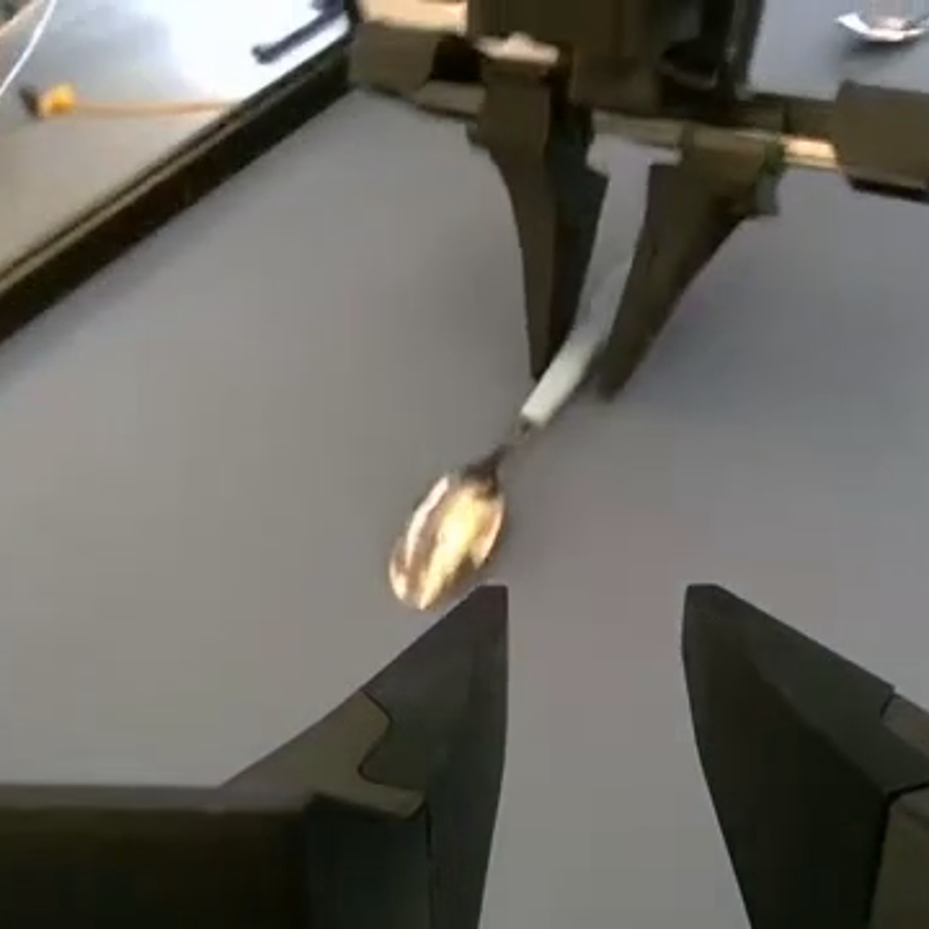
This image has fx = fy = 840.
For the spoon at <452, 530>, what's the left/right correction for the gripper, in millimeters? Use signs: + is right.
-28
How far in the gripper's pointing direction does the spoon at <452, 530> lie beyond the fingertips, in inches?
4.6
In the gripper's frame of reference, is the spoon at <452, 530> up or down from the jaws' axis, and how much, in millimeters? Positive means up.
-39
